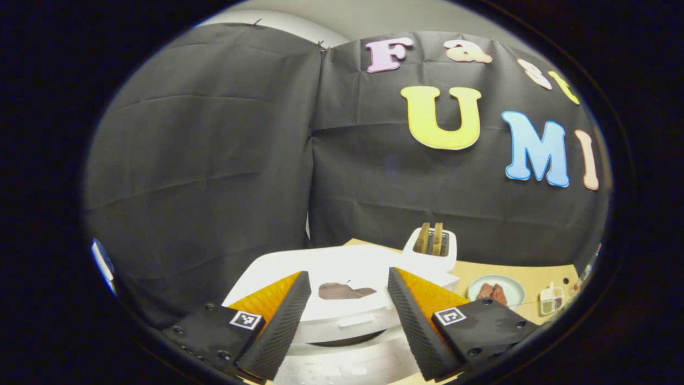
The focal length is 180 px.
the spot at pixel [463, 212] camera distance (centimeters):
57.0
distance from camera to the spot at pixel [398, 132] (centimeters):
68.8
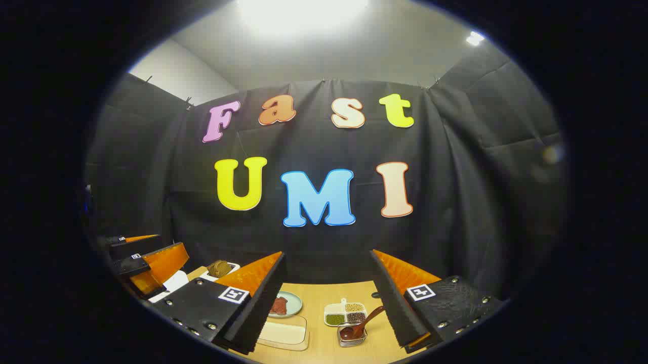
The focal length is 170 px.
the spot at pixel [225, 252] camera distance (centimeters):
72.9
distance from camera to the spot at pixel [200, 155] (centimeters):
71.6
